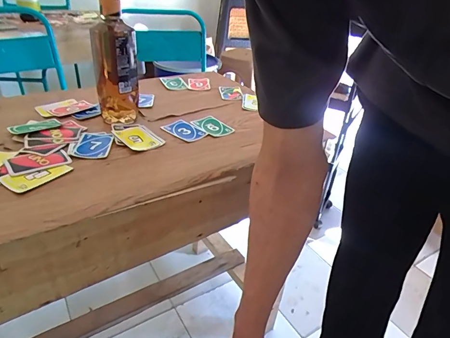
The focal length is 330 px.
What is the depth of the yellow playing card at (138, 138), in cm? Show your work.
Endpoints: (111, 131), (165, 142)
Real size ≈ 10.1 cm
Apparent size = sqrt((165 - 111)^2 + (142 - 131)^2) = 55 px
Depth = focal length * real size / apparent size = 330 * 10.1 / 55 = 60.6 cm
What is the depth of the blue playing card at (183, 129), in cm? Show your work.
Endpoints: (160, 127), (207, 135)
Real size ≈ 9.3 cm
Apparent size = sqrt((207 - 160)^2 + (135 - 127)^2) = 48 px
Depth = focal length * real size / apparent size = 330 * 9.3 / 48 = 63.9 cm
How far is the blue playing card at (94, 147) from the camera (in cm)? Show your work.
Endpoints: (69, 150), (110, 150)
Real size ≈ 7.1 cm
Apparent size = 110 - 69 = 41 px
Depth = focal length * real size / apparent size = 330 * 7.1 / 41 = 57.1 cm
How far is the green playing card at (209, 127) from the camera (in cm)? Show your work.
Endpoints: (190, 122), (234, 131)
Real size ≈ 9.2 cm
Apparent size = sqrt((234 - 190)^2 + (131 - 122)^2) = 45 px
Depth = focal length * real size / apparent size = 330 * 9.2 / 45 = 67.5 cm
